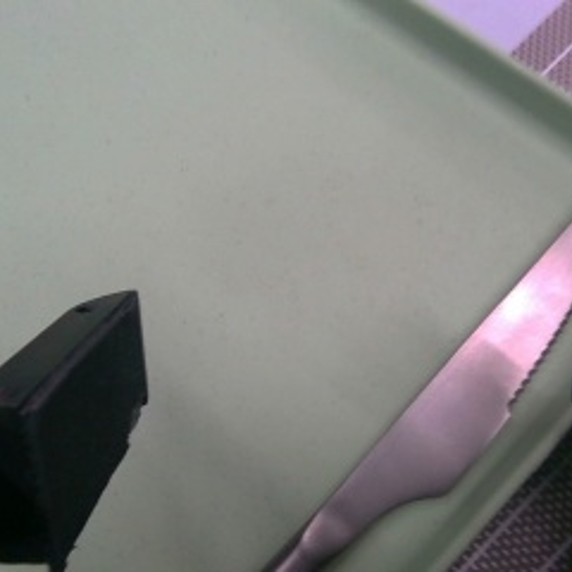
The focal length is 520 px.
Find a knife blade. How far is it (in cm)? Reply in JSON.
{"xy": [487, 368], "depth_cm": 13.5}
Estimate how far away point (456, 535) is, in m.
0.121
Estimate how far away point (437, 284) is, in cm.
14.5
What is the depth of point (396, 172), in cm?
15.5
